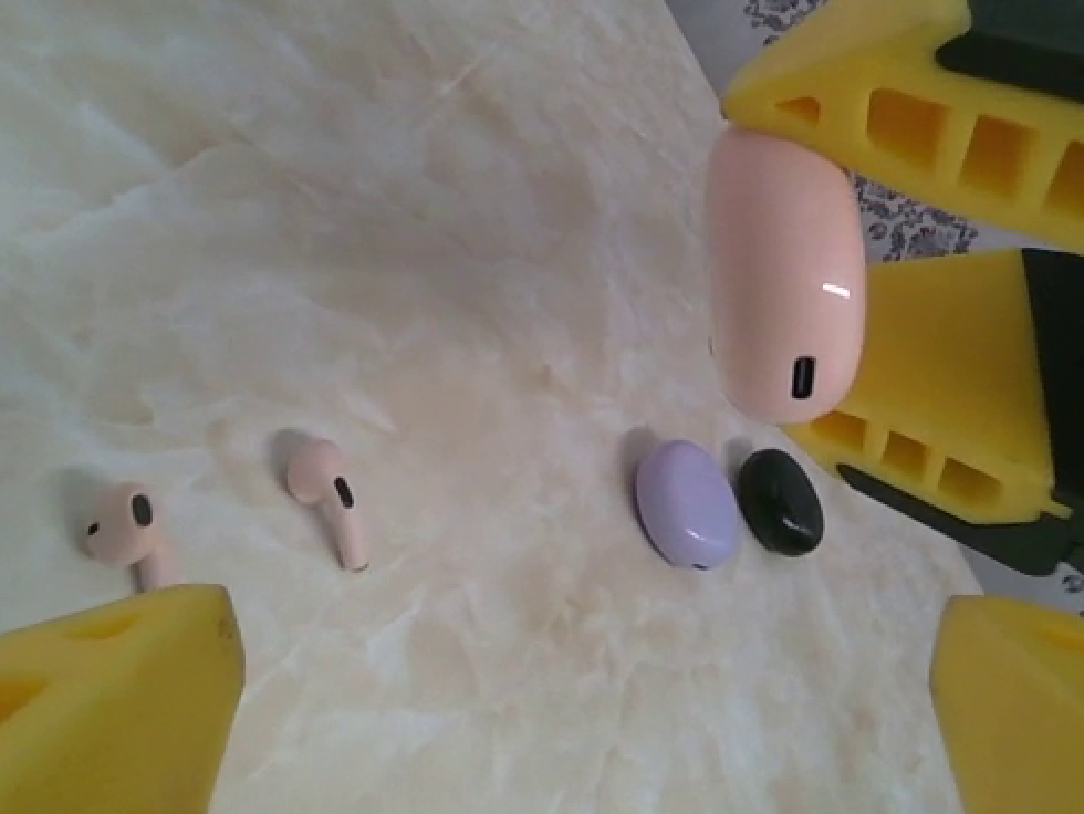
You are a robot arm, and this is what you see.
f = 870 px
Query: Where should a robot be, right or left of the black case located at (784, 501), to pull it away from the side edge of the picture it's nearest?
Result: left
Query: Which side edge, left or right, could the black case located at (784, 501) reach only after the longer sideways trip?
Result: left
